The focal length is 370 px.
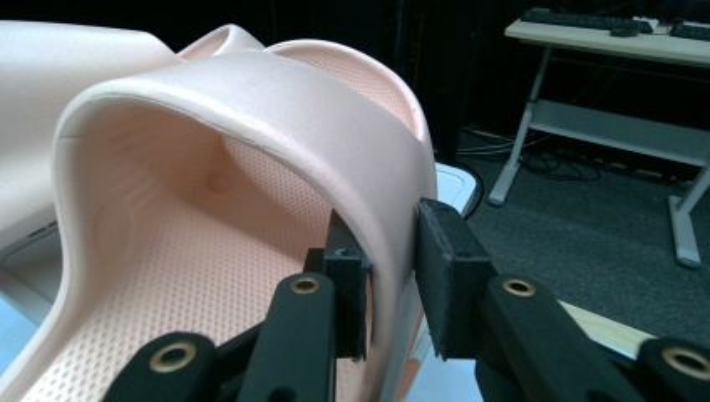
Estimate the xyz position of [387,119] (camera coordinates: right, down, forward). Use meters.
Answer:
(0.012, -0.030, 0.136)

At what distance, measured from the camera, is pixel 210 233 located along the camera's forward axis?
18.2cm

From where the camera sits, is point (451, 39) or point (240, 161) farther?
point (451, 39)

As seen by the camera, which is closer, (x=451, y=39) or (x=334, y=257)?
(x=334, y=257)

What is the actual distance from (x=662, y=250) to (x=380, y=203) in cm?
186.9

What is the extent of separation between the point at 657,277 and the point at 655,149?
600 millimetres

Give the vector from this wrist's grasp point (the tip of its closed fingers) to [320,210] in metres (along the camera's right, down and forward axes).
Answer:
(-0.026, -0.002, 0.074)

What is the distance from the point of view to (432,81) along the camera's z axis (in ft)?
5.82

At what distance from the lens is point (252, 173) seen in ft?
0.64

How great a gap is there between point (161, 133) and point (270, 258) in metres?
0.08

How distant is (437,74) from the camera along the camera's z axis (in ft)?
5.63

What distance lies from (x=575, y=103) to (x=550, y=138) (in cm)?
26.6

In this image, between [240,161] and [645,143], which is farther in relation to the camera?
[645,143]

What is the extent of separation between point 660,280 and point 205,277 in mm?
1703

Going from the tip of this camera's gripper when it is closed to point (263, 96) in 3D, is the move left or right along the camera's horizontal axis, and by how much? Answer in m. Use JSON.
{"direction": "left", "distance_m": 0.030}

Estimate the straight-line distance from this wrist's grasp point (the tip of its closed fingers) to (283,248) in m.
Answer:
0.09

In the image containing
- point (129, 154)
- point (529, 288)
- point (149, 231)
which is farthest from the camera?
point (149, 231)

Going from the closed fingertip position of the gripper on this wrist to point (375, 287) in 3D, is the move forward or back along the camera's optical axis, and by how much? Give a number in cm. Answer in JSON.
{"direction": "back", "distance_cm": 3.0}

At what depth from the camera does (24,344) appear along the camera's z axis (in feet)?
1.18

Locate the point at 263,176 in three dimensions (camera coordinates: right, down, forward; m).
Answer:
(-0.048, -0.013, 0.193)

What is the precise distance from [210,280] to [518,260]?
145.5cm

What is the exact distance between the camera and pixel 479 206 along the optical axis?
1.69 meters

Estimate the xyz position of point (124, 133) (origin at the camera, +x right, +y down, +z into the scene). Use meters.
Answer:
(-0.081, -0.024, 0.128)

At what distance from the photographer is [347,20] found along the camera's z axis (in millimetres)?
1477

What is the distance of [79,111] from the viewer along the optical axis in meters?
0.09

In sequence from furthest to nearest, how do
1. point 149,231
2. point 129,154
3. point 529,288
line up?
point 149,231 → point 129,154 → point 529,288

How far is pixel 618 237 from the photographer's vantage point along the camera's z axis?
60.28 inches
